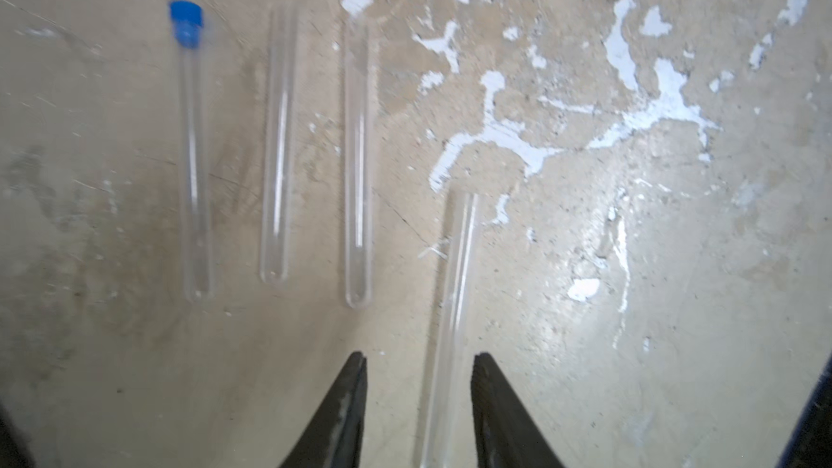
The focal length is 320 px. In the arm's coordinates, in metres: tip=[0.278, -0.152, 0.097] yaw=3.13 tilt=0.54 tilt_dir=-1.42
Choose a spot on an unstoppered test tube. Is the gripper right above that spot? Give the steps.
Unstoppered test tube: pixel (451, 305)
Going straight down, the gripper lands at: (434, 296)
Offset right in the picture ≈ 0.009 m
Offset up in the picture ≈ -0.004 m
Picture right, in the arm's axes = (cos(yaw), sin(yaw)) = (cos(3.13), sin(3.13)) = (-1.000, 0.012)
Picture up, in the arm's axes = (-sin(yaw), cos(yaw)) = (-0.012, -1.000)
Move = offset right × picture right + offset up × picture up = 0.009 × (-1.000, 0.012) + (-0.004) × (-0.012, -1.000) = (-0.009, 0.004) m
Goal = tip + move = (0.278, -0.152) + (-0.009, 0.004) = (0.269, -0.148) m
Distance to move = √((-0.009)² + 0.004²) = 0.010 m
Lined up (within 0.02 m)? 0.010 < 0.02, so yes
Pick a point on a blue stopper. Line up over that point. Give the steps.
Blue stopper: pixel (185, 21)
Going straight down, the gripper lands at: (434, 296)
Offset right in the picture ≈ -0.140 m
Offset up in the picture ≈ 0.145 m
Picture right, in the arm's axes = (cos(yaw), sin(yaw)) = (cos(3.13), sin(3.13)) = (-1.000, 0.012)
Picture up, in the arm's axes = (-sin(yaw), cos(yaw)) = (-0.012, -1.000)
Move = offset right × picture right + offset up × picture up = -0.140 × (-1.000, 0.012) + 0.145 × (-0.012, -1.000) = (0.138, -0.147) m
Goal = tip + move = (0.278, -0.152) + (0.138, -0.147) = (0.416, -0.299) m
Distance to move = √(0.138² + (-0.147)²) = 0.202 m
Lined up already (within 0.02 m)? 0.202 ≥ 0.02, so no
